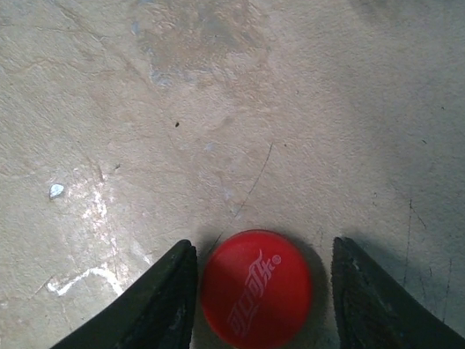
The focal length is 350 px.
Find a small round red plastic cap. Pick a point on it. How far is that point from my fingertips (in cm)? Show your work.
Where the fingertips would meet: at (265, 257), depth ≈ 9.6 cm
Small round red plastic cap: at (256, 286), depth ≈ 8.9 cm
Ahead = object depth − fingertip depth = 8.9 − 9.6 = -0.7 cm
Right of the fingertips ≈ -0.2 cm
Down from the fingertips ≈ 0.5 cm
Straight-line distance = √(ahead² + right² + down²) = √((-0.7)² + (-0.2)² + 0.5²) = 0.9 cm
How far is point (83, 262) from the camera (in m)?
0.102
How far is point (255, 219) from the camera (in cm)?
10.3
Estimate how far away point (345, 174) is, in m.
0.105
